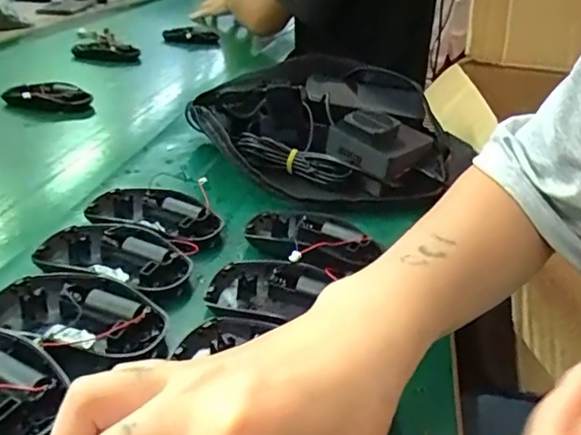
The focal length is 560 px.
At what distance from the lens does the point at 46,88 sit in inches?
25.85

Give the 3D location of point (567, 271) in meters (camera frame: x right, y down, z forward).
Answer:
(0.217, 0.042, 0.438)

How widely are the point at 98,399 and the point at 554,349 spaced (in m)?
0.36

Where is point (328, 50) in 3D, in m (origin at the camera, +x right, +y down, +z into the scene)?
(0.068, -0.303, 1.011)

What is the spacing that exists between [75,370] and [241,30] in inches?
44.87

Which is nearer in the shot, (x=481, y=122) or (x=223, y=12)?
(x=481, y=122)

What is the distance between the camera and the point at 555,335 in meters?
0.43

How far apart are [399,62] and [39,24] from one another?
2.262 feet

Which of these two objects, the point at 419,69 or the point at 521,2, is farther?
the point at 419,69

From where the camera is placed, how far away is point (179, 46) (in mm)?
983

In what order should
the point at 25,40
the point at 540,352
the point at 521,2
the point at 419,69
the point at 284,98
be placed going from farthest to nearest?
the point at 419,69, the point at 25,40, the point at 521,2, the point at 284,98, the point at 540,352

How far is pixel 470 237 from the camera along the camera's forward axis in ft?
1.01

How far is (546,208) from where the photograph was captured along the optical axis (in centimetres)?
33.2

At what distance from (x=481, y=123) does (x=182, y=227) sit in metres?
0.39

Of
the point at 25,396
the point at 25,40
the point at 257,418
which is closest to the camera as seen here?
the point at 257,418

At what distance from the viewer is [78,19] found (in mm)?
1098

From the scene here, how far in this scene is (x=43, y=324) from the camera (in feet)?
1.07

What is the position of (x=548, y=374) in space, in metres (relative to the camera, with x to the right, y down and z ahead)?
(0.193, 0.118, 0.418)

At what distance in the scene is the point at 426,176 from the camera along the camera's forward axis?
519mm

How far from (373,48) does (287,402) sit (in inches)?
38.67

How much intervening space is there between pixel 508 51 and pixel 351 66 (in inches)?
11.99

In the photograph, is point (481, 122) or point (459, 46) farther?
point (459, 46)

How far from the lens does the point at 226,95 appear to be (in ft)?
1.95
